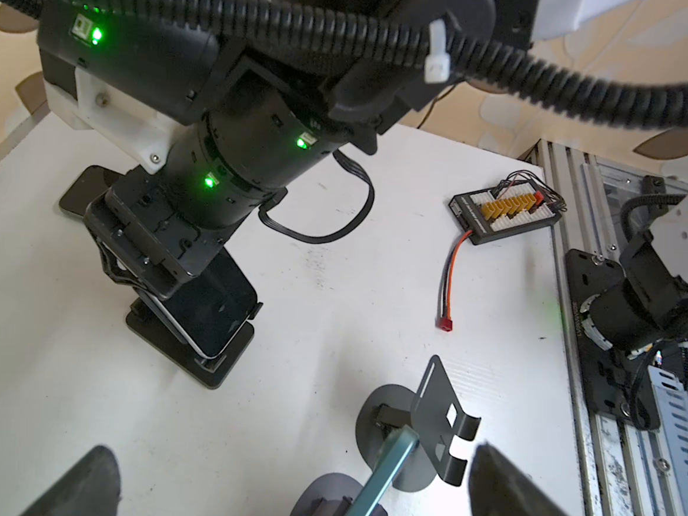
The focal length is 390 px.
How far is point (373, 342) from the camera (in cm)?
41.3
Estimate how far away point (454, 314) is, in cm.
44.4
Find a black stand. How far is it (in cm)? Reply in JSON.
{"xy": [609, 372], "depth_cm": 41.4}
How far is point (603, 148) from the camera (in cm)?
63.0
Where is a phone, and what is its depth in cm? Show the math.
Position in the image: (95, 179)
Edge pixels: (66, 213), (106, 169)
Size in pixels = sqrt((106 - 66)^2 + (213 - 169)^2) = 59 px
True size ≈ 6.8 cm
Depth = focal length * true size / size in pixels = 390 * 6.8 / 59 = 44.9 cm
